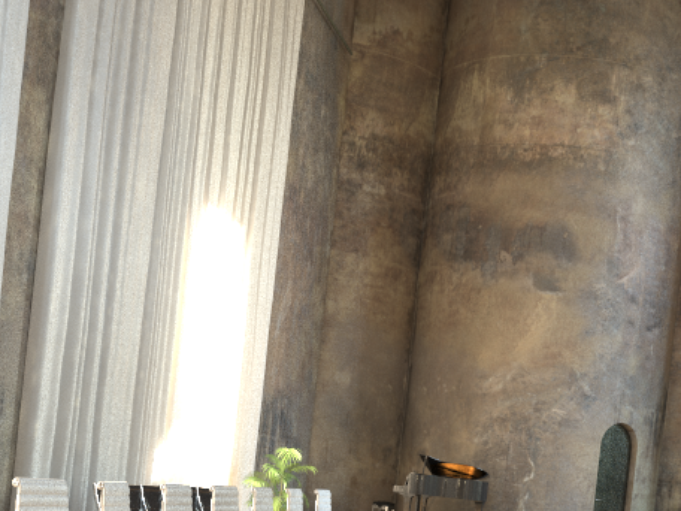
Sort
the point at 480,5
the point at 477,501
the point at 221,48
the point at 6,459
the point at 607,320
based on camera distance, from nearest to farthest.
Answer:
the point at 6,459 < the point at 221,48 < the point at 477,501 < the point at 607,320 < the point at 480,5

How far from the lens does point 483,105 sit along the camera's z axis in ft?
81.8

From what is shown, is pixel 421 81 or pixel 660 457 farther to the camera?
pixel 421 81

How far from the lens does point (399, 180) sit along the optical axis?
2567 centimetres

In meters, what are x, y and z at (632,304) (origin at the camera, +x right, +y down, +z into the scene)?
(5.30, 0.84, 23.87)

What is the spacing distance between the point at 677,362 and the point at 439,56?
7.52 meters

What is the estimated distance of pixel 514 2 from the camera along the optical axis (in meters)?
24.9

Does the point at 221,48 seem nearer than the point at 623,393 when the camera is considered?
Yes

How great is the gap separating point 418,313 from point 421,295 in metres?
0.35

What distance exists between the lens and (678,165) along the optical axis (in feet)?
81.4

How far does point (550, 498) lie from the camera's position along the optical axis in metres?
23.0

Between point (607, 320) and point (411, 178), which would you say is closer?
point (607, 320)

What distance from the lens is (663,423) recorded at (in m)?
24.6

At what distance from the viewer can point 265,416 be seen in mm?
21294

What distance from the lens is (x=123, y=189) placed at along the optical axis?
1481 cm

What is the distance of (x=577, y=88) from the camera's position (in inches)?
953

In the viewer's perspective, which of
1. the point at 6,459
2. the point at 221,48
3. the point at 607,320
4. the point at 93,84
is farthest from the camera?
the point at 607,320

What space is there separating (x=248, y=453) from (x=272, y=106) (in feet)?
16.8

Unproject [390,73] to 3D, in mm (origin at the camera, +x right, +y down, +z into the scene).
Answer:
(968, -3305, 25708)

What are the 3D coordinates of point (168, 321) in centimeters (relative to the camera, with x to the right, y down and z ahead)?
(-208, 82, 1630)

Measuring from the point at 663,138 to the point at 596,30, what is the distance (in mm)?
2255

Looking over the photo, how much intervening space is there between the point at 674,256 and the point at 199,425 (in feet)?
36.3

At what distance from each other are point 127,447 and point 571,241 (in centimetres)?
1093
